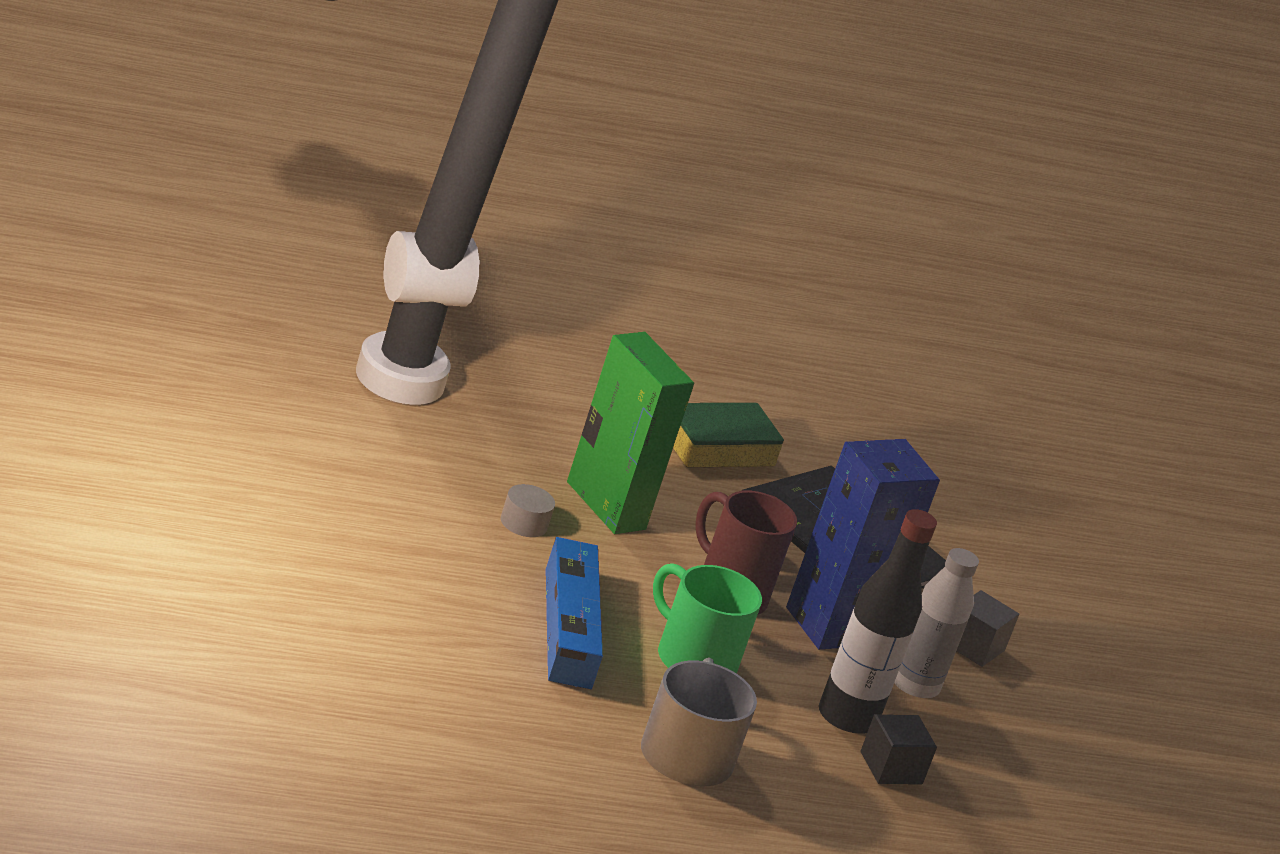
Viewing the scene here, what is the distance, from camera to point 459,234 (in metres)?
3.898

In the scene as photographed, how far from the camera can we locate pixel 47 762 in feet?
11.013

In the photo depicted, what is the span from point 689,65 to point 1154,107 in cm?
66.5

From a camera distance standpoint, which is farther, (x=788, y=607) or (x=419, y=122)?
(x=419, y=122)

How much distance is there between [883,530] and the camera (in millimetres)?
3762

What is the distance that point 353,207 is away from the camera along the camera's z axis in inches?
169.49

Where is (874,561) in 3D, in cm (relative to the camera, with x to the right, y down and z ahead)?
(22.6, 13.0, 378.3)

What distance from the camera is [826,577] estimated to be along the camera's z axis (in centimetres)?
380.5

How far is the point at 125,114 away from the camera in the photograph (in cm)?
434.1

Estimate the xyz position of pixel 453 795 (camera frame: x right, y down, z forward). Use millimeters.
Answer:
(-165, 327, 3472)

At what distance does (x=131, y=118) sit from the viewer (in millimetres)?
4337

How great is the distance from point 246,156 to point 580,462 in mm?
646

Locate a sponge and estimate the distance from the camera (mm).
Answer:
[727, 436], 4044 mm

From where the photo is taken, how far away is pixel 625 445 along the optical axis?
3.864m

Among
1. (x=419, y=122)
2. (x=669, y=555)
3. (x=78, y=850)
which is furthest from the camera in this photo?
(x=419, y=122)

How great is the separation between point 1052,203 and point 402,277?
114.2 centimetres

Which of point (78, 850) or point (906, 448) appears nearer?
point (78, 850)

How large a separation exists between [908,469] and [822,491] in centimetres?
30.8

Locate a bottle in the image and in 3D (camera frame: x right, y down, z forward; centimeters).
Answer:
(939,626), at (28.7, 19.1, 375.8)
